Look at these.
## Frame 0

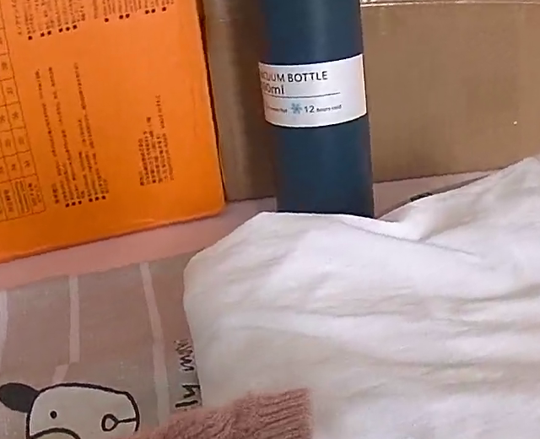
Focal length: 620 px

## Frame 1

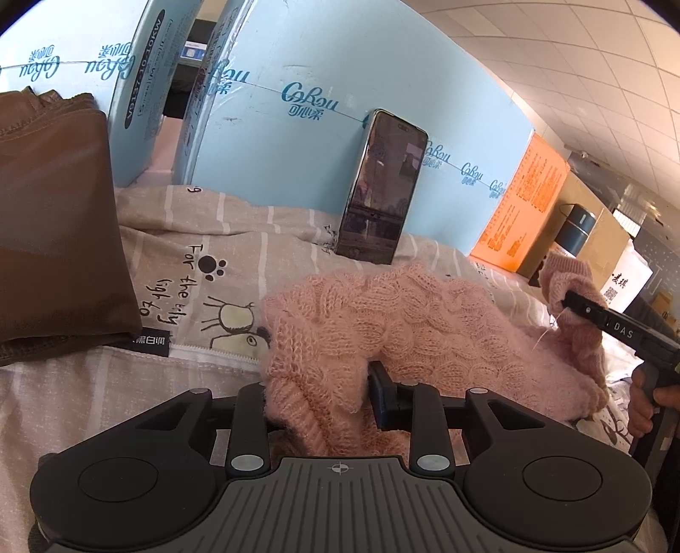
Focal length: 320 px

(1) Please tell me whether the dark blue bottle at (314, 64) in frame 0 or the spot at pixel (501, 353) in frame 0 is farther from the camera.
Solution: dark blue bottle at (314, 64) in frame 0
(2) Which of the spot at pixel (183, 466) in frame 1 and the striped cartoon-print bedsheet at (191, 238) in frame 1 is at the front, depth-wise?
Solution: spot at pixel (183, 466) in frame 1
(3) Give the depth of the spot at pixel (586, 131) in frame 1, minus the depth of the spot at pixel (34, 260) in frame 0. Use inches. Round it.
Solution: 114
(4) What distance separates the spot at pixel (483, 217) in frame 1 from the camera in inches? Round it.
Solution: 19
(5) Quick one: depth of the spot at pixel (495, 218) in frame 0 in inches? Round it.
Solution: 12
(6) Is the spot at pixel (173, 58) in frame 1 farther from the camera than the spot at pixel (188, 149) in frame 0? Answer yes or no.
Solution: no
